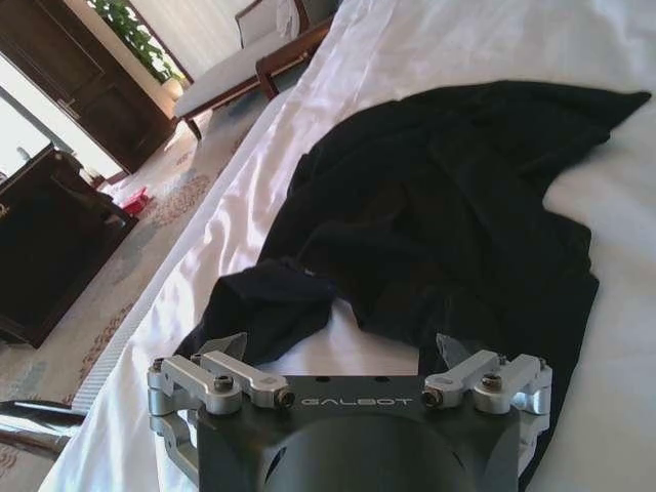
What distance separates point x=405, y=203 from the camera? Answer in a sentence.
Seen from the camera, point x=405, y=203 lies at a depth of 17.3 inches.
Work out which of point x=188, y=278 and point x=65, y=46 is closer to the camera. Answer in a sentence.
Of point x=188, y=278 and point x=65, y=46, nearest the camera position is point x=188, y=278.
is point x=351, y=60 closer than 20 inches to the camera
(yes/no)
no
Point x=405, y=203 from point x=101, y=78, distance? Answer in a sentence.
The 3D distance between point x=405, y=203 and point x=101, y=78 comes to 197.0 inches.
camera distance: point x=291, y=250 less than point x=101, y=78? (yes/no)
yes
